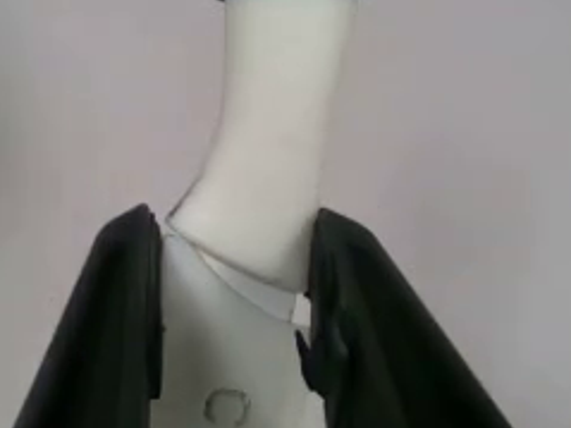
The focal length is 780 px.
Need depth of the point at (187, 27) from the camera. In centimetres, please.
roughly 32.3 centimetres
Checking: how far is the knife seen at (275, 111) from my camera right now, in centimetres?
roughly 10.9 centimetres
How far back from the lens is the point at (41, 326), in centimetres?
roughly 26.0 centimetres
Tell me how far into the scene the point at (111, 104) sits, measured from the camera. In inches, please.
roughly 11.9 inches
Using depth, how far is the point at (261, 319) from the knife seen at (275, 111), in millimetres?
roughly 31 millimetres
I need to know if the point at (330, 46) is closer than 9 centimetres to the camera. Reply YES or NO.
NO
